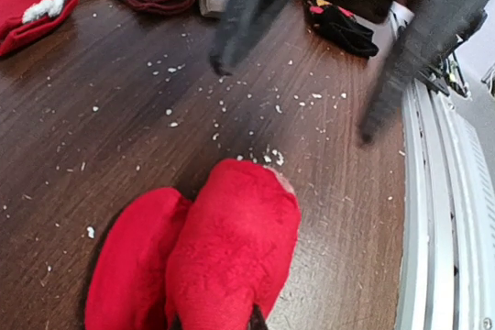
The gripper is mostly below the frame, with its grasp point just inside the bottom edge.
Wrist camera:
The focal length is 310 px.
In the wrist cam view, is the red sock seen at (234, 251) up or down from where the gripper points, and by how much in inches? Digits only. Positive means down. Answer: -1.1
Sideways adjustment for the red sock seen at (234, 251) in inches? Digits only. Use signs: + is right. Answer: 0.2
